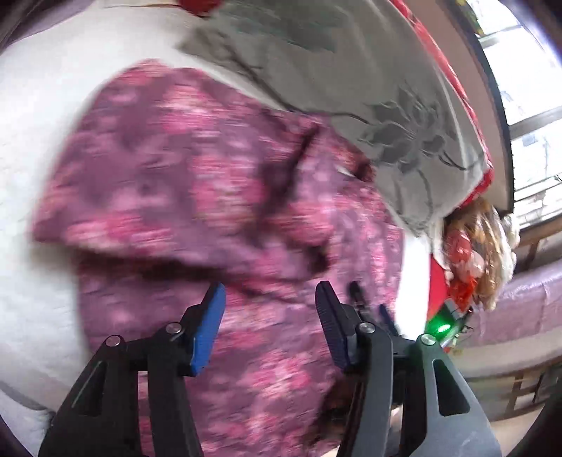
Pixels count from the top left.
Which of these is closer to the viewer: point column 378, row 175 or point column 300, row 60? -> point column 300, row 60
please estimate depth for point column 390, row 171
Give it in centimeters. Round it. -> about 34 cm
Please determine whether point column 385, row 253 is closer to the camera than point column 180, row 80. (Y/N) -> N
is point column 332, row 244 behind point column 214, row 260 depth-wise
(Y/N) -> Y
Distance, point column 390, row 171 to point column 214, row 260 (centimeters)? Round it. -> about 34 cm
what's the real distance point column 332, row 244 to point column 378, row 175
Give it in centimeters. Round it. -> about 21 cm
